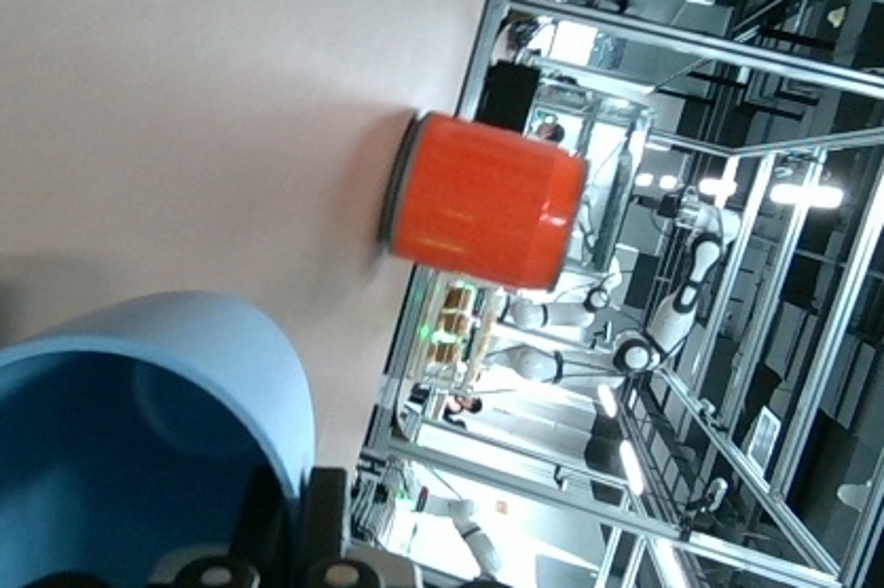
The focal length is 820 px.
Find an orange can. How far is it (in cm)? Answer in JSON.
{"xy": [481, 204], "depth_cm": 88.6}
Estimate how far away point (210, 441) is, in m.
0.250
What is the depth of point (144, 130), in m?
0.291
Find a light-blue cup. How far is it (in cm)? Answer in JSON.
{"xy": [96, 449], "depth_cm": 22.4}
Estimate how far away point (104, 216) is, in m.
0.279
